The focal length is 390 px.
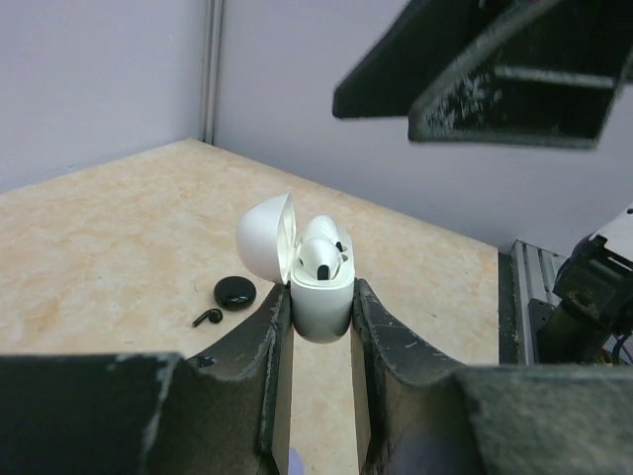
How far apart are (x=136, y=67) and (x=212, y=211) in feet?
1.03

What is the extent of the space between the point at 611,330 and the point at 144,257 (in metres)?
0.56

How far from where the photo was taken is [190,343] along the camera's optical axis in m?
0.39

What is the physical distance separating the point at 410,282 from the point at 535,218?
34.1 cm

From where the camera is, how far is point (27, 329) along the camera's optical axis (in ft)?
1.19

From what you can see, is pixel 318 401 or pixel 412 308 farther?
pixel 412 308

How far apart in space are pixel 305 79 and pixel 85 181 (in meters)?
0.46

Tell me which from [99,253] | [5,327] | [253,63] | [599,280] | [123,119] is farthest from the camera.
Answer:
[253,63]

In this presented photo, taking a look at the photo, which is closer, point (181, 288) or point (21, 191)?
point (181, 288)

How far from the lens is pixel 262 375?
0.236ft

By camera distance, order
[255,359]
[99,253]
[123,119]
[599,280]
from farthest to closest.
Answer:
[123,119], [99,253], [599,280], [255,359]

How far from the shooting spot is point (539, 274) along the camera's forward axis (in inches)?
26.27

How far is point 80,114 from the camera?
625 mm

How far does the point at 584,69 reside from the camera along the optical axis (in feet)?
0.46

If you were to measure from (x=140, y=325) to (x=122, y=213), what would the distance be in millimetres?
236

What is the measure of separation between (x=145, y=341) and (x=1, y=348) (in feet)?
0.39

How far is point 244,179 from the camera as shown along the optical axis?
753 mm

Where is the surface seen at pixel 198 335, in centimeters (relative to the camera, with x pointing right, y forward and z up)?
(-12.8, 40.0, -10.1)

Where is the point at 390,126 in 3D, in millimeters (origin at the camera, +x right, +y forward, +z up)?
(136, 767, 222)

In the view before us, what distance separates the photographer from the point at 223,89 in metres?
0.88

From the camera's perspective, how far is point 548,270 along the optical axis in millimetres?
685

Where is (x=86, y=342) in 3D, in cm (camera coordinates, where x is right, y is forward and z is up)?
(-22.3, 36.3, -9.9)

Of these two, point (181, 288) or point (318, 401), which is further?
point (181, 288)
